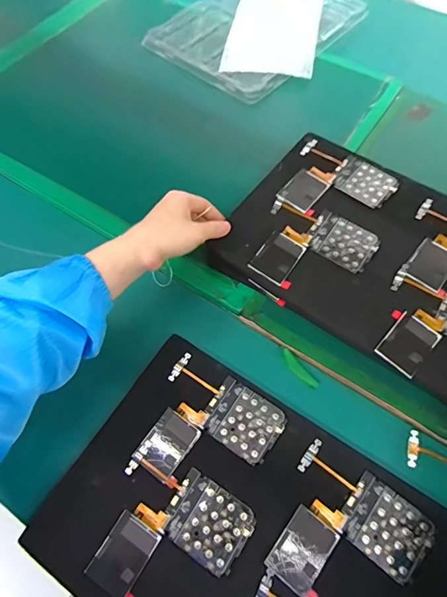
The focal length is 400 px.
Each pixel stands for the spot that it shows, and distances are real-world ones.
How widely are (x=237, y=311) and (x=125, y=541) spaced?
25.7 cm

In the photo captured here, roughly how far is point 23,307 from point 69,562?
0.237 m

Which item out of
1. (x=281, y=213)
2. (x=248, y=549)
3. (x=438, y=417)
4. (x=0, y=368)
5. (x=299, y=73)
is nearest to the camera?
(x=0, y=368)

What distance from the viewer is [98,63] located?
853 mm

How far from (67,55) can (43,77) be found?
0.064 meters

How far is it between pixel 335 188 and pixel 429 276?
16.0cm

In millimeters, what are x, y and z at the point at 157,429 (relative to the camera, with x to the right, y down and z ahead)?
(-69, 136, 417)

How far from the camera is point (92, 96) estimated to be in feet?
2.914

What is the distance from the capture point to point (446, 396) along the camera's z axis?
0.410 meters

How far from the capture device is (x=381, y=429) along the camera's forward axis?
42.9 centimetres

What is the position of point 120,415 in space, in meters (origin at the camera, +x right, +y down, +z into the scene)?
(-0.109, 0.124, 0.425)

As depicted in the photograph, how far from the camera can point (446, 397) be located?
0.410m

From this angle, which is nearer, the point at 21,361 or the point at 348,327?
the point at 21,361

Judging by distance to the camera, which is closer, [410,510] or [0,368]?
[0,368]

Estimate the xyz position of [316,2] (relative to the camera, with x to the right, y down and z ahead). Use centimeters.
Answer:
(18.1, -57.6, 77.8)

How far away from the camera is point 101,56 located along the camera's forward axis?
0.846m

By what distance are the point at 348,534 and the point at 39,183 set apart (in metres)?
0.902

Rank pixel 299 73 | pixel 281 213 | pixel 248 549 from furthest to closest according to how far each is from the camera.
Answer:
1. pixel 299 73
2. pixel 281 213
3. pixel 248 549

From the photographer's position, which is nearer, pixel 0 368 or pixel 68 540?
pixel 0 368

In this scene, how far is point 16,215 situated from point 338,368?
2.890ft

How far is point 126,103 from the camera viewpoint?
0.950 metres

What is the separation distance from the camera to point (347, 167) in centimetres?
53.7

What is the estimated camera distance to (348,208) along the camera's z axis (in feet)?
1.661
